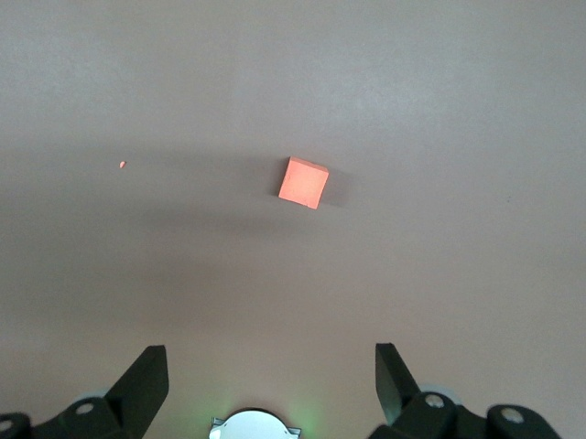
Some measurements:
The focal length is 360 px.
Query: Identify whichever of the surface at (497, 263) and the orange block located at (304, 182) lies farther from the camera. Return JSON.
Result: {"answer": "surface at (497, 263)"}
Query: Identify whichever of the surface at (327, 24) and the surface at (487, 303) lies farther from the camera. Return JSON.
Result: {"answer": "surface at (487, 303)"}
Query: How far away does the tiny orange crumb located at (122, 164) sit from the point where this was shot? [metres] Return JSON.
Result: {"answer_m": 0.608}
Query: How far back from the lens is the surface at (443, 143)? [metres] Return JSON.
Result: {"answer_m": 0.574}
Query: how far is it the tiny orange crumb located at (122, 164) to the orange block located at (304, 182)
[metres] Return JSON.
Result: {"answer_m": 0.322}
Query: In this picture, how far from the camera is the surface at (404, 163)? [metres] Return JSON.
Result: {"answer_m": 0.586}
